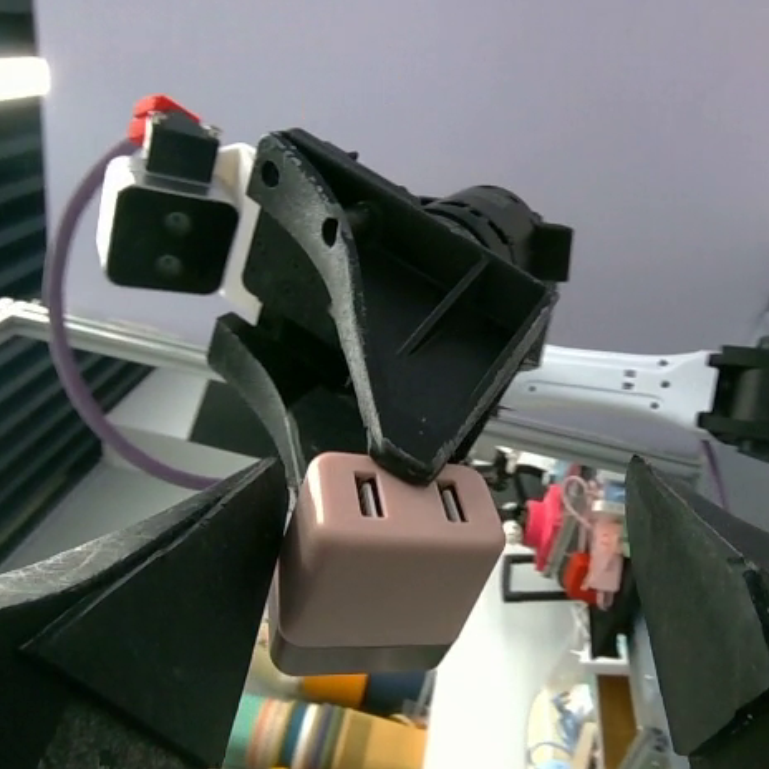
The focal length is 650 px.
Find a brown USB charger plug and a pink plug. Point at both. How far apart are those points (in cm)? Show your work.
Brown USB charger plug: pixel (388, 559), depth: about 12.0 cm
Pink plug: pixel (542, 512), depth: about 145.7 cm
Gap across the image: about 28.4 cm
Depth gap = 145.7 - 12.0 = 133.7 cm
Straight-line distance = sqrt(gap across the image^2 + depth gap^2) = sqrt(28.4^2 + 133.7^2) = 136.7 cm
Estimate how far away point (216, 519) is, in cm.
10.9
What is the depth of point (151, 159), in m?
0.220
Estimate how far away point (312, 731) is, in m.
2.333
